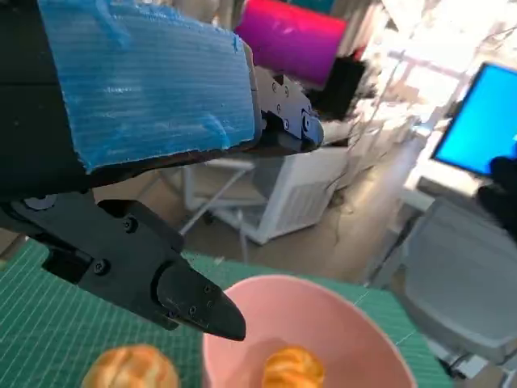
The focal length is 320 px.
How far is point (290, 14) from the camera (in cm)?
157.6
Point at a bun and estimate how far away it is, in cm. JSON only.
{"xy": [133, 369], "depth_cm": 25.6}
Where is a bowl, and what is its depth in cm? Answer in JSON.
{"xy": [323, 319], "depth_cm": 36.2}
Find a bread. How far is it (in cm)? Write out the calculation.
Pixel: (292, 368)
Endpoints: (264, 366), (323, 366)
Size in the image = 323 - 264 = 59 px
Actual size ≈ 6.1 cm
Depth = focal length * actual size / size in the image = 320 * 6.1 / 59 = 33.1 cm
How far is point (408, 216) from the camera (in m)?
1.130
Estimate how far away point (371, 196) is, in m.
3.248
